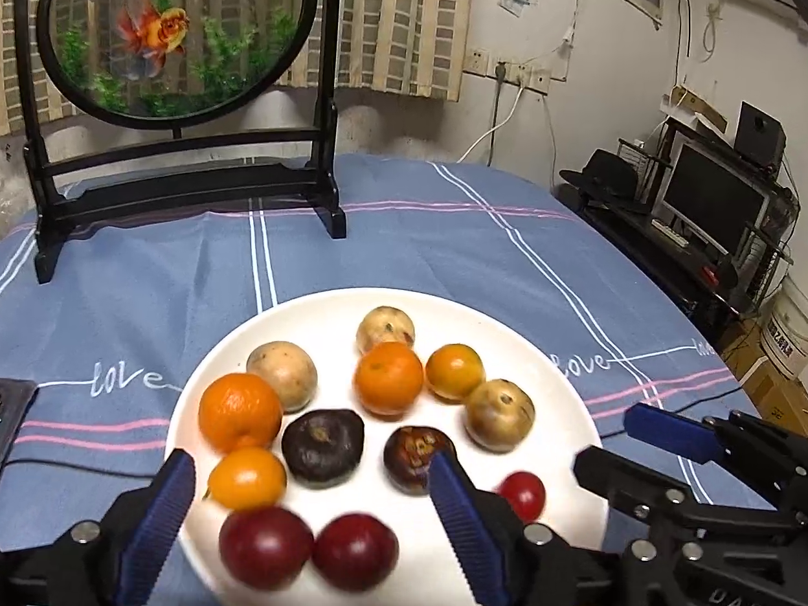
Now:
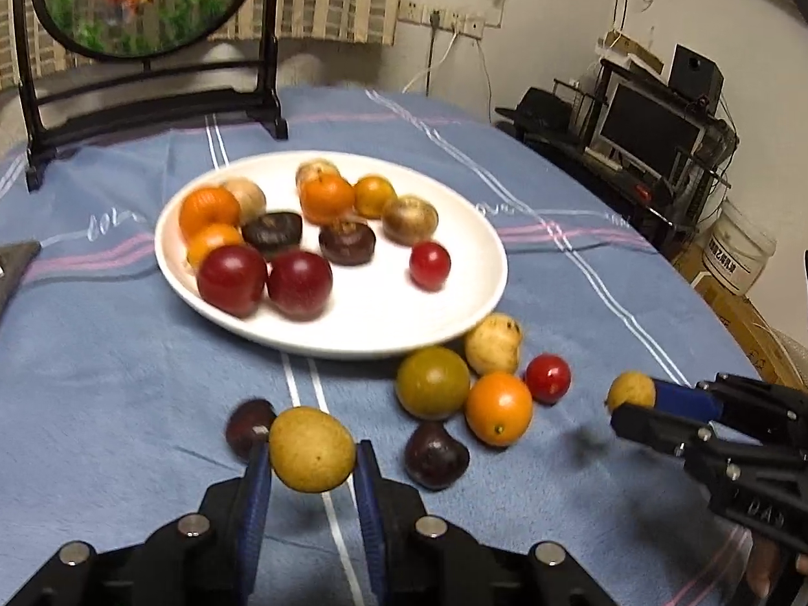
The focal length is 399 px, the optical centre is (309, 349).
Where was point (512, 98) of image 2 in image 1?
[577, 160]
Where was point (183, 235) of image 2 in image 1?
[205, 441]
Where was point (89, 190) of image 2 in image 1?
[98, 312]
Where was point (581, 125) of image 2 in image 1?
[645, 191]
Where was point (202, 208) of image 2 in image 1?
[230, 419]
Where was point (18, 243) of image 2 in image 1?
[13, 380]
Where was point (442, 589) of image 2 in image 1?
on the gripper
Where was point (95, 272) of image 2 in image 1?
[98, 458]
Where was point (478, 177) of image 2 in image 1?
[568, 307]
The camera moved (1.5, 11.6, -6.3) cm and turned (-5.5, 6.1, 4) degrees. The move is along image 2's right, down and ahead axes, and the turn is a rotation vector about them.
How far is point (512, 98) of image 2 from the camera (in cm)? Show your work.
Match in image 1: (577, 160)
Lens distortion: too large to triangulate
Depth ~ 115.9 cm
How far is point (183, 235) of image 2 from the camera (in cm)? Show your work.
Match in image 1: (205, 441)
Lens distortion: too large to triangulate
Depth ~ 27.1 cm
